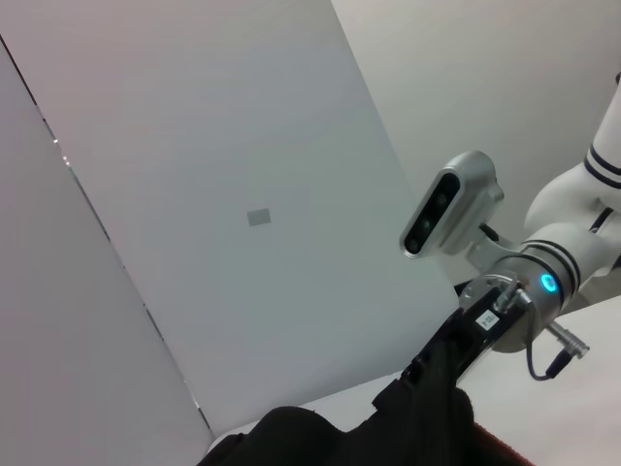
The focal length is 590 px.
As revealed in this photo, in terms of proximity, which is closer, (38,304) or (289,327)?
(38,304)

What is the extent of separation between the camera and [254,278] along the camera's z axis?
31.78 inches

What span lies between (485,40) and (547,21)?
14.1cm

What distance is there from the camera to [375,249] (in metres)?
0.782

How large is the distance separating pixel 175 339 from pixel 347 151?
35.8 centimetres

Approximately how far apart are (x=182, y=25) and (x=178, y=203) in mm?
226

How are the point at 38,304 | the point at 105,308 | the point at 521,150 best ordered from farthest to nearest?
1. the point at 521,150
2. the point at 105,308
3. the point at 38,304

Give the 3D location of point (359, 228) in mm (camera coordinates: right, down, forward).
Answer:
(73, -10, 778)

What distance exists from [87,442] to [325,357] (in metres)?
0.329

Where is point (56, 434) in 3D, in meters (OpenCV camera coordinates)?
(-0.240, 0.193, 0.579)

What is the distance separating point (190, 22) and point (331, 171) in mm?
255

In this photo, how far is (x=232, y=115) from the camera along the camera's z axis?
762 millimetres

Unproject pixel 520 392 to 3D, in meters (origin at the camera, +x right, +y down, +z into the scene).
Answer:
(0.223, 0.162, 0.616)

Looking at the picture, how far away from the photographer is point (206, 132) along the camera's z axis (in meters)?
0.770

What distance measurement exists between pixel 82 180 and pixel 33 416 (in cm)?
34.3

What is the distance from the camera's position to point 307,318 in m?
0.812

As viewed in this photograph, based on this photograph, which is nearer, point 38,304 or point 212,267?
point 38,304

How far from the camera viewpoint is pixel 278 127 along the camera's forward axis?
0.760m

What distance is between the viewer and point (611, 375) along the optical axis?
0.576m

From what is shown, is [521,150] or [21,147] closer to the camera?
[21,147]

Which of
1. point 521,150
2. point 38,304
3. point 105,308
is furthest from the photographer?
point 521,150

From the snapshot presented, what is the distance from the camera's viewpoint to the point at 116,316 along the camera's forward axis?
0.755 meters

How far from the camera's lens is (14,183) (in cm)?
66.7
